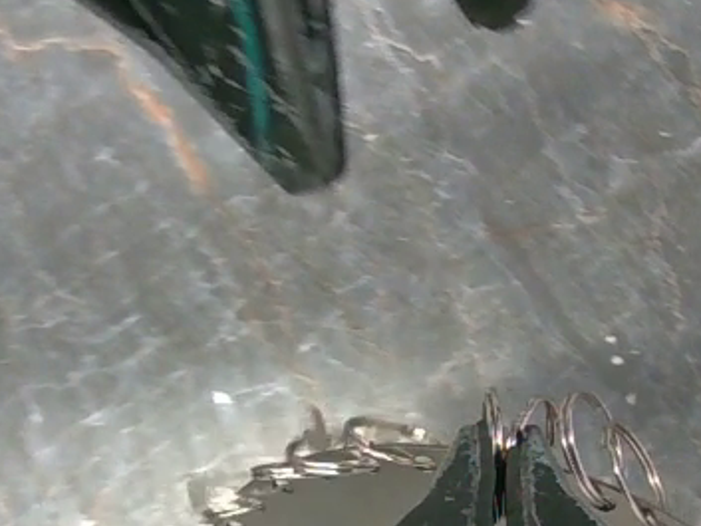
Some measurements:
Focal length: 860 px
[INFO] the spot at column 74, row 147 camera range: 34.9 centimetres
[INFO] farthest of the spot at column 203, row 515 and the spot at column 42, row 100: the spot at column 42, row 100
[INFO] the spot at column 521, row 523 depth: 9.6 centimetres
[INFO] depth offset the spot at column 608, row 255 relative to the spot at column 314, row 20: 17.0 centimetres
